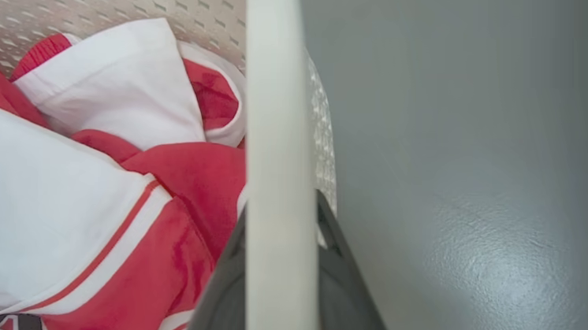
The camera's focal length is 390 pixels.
Euclidean pixel (x=174, y=142)–the jersey at (x=35, y=216) (cm): 7.5
range pixel (x=107, y=114) to pixel (x=151, y=18) (cm): 5.5
distance camera to the jersey at (x=35, y=216) (cm): 17.7
d(pixel (x=125, y=279), pixel (x=78, y=310)) (cm): 2.9
camera range to pixel (x=174, y=142) (cm): 19.3
